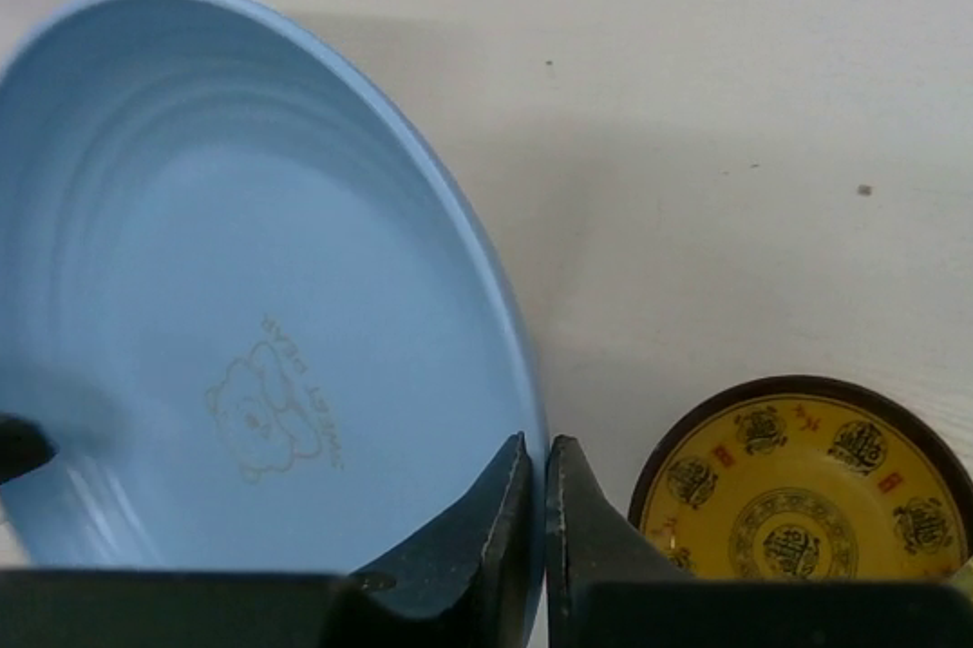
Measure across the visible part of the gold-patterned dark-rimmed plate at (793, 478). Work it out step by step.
Physical span: about 13.7 cm
Opposite edges: (641, 477), (968, 477)
Span in the image = 968 - 641 = 327 px
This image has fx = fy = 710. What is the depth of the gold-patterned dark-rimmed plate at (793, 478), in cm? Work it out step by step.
Distance = focal length * physical span / span in the image = 710 * 13.7 / 327 = 29.7 cm
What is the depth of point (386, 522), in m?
0.179
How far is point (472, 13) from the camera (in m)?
0.467
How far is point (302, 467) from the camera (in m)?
0.190
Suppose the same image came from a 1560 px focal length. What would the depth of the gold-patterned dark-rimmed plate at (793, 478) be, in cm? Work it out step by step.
Distance = focal length * physical span / span in the image = 1560 * 13.7 / 327 = 65.4 cm
